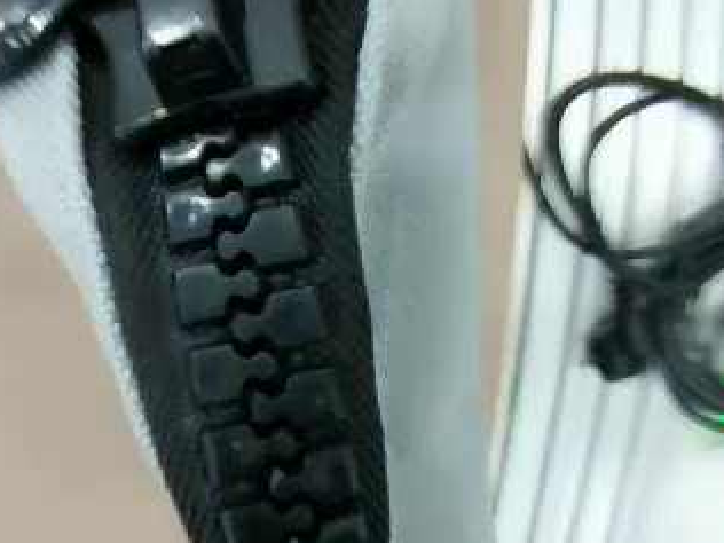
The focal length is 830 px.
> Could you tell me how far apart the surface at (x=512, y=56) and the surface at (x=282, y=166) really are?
28 centimetres
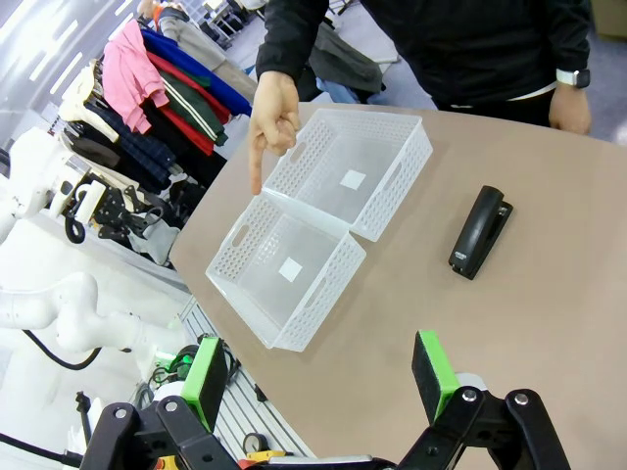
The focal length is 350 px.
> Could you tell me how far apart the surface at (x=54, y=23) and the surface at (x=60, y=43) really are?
30 centimetres
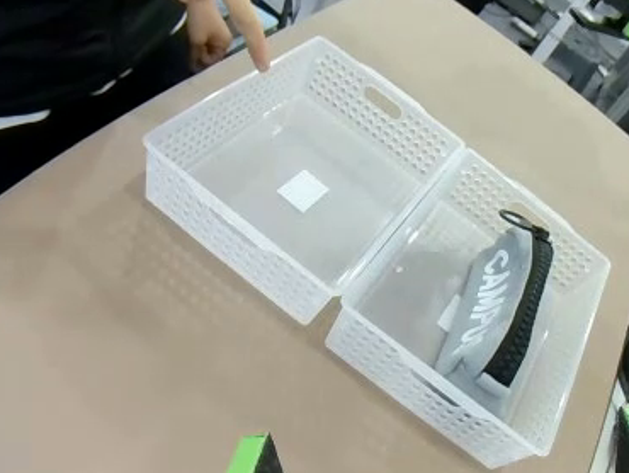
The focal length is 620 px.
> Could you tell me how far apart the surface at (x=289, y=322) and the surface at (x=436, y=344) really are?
15 centimetres
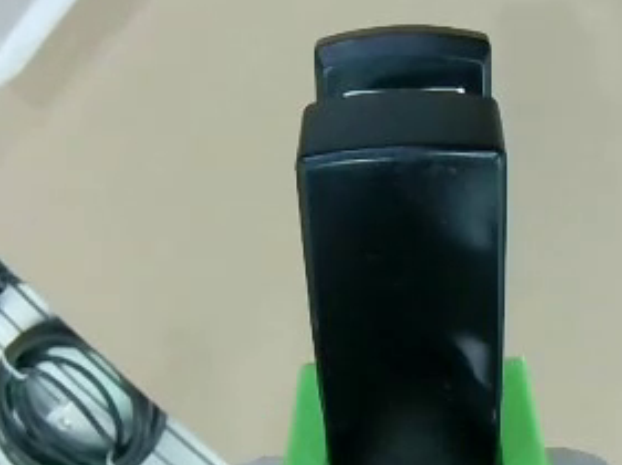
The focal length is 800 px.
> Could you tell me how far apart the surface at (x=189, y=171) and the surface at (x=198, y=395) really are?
14 centimetres
